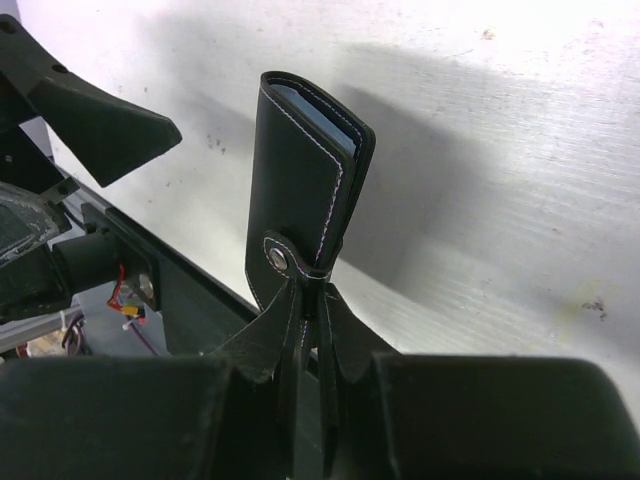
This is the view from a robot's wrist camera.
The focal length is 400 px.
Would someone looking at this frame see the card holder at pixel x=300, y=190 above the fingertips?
Yes.
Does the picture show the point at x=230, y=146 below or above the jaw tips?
Above.
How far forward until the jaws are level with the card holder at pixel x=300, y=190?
1.7 centimeters.
